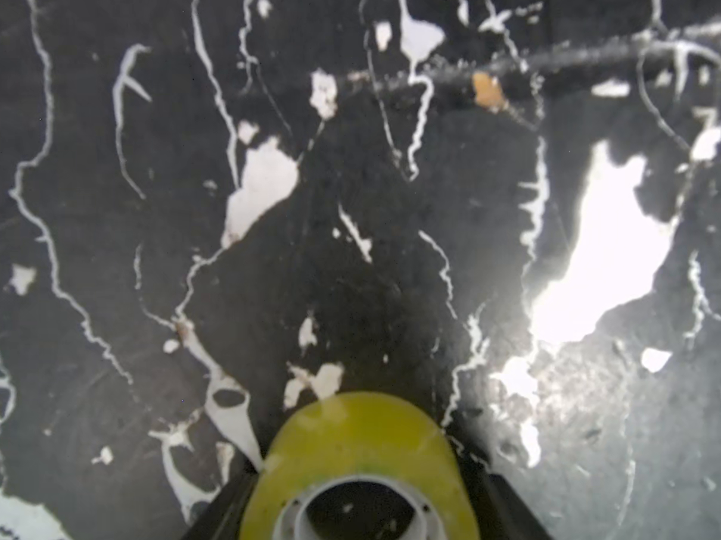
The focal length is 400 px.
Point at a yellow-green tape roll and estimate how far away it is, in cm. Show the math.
Location: (395, 436)
Opposite edges: (244, 514), (473, 514)
Size in pixels = 473 - 244 = 229 px
Physical size: about 4.4 cm
Distance from the camera = focal length * physical size / size in pixels = 400 * 4.4 / 229 = 7.7 cm
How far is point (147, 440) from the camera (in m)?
0.094
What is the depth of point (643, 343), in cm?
8.9
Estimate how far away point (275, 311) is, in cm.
8.8
